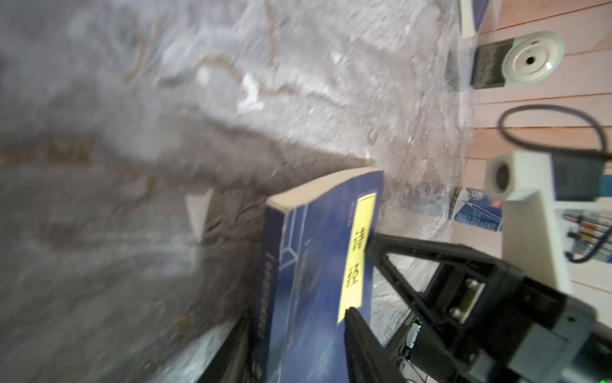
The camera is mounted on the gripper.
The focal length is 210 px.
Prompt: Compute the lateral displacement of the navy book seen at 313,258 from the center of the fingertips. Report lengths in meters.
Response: Right: 0.006m

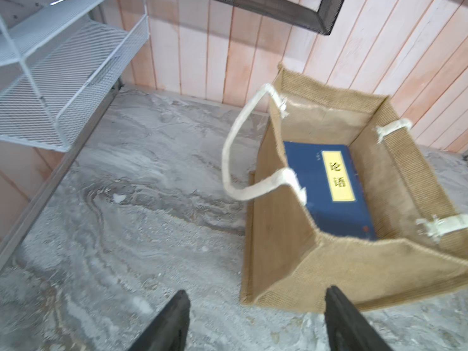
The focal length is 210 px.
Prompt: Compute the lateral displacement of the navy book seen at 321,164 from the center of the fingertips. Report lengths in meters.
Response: Right: 0.101m

